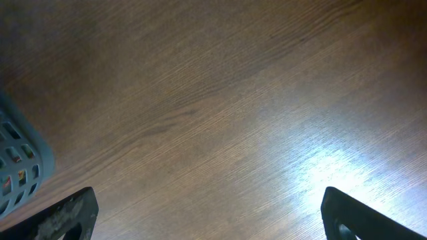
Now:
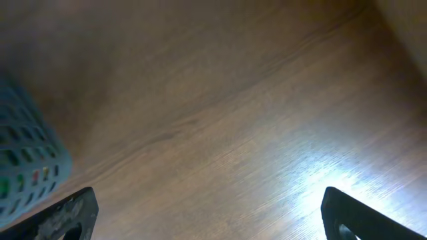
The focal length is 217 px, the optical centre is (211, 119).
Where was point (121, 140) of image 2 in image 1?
[109, 134]
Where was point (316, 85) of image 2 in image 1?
[332, 70]
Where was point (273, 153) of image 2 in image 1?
[280, 147]
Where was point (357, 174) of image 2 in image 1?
[370, 170]
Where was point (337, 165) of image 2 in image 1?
[350, 161]
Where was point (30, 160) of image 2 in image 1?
[1, 165]
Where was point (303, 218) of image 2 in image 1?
[309, 216]
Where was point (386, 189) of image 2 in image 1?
[400, 186]
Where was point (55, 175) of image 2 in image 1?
[35, 176]
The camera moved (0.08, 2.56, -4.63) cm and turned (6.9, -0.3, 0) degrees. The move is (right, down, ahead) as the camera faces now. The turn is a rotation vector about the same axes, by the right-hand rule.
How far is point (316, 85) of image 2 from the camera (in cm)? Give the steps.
Match in image 1: (332, 70)
Lens distortion: small
With the camera's turn undone = (332, 70) rotated by (-6.9, 0.3, 0) degrees = (331, 97)
Parallax in x = 331 - 316 = 15 px
Pixels from centre = 331 - 211 = 120 px
Depth = (focal length * move right - pixels from centre * move ahead) / parallax = (217 * 0.08 - 120 * (-4.63)) / 15 = (17.36 - (-555.6)) / 15 = 572.96 / 15 = 38.2 cm
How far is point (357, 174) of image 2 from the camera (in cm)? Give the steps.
Match in image 1: (370, 170)
Lens distortion: small
With the camera's turn undone = (370, 170) rotated by (-6.9, 0.3, 0) degrees = (378, 199)
Parallax in y = 199 - 174 = 25 px
Pixels from centre = 199 - 119 = 80 px
Depth = (focal length * move down - pixels from centre * move ahead) / parallax = (217 * 2.56 - 80 * (-4.63)) / 25 = (555.52 - (-370.4)) / 25 = 925.92 / 25 = 37.0 cm
